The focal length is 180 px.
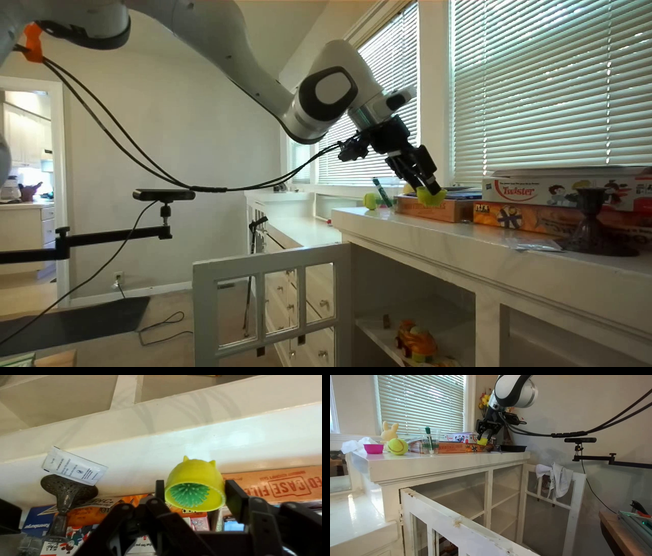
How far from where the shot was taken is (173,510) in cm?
30.5

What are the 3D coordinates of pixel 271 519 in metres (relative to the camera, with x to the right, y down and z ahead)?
(0.057, 0.028, 0.096)

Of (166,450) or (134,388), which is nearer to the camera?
(166,450)

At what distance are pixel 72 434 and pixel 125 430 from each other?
83 millimetres

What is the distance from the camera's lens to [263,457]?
252 millimetres

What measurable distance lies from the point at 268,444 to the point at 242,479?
68 mm

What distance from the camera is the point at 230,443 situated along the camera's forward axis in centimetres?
23.0

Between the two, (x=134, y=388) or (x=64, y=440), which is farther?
(x=134, y=388)

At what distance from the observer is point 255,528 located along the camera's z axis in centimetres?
8.9

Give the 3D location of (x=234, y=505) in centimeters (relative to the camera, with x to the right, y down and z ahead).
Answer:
(5.6, 3.0, 14.2)

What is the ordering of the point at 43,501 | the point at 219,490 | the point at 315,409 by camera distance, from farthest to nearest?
the point at 43,501
the point at 315,409
the point at 219,490

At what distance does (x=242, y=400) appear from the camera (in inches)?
8.24

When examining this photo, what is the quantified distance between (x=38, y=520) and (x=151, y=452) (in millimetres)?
292

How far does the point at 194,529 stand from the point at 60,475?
22.8cm

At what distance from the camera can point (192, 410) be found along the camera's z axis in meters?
0.223

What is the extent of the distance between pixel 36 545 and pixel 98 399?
46.7 cm

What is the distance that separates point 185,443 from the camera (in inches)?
9.06

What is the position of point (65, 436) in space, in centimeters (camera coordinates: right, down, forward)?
(-13.6, -4.3, 26.1)

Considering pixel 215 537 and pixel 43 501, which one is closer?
pixel 215 537

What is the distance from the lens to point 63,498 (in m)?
0.299

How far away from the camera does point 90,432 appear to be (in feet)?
0.824

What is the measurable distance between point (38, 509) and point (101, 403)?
15.82 inches

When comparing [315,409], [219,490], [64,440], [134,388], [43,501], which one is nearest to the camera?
[219,490]
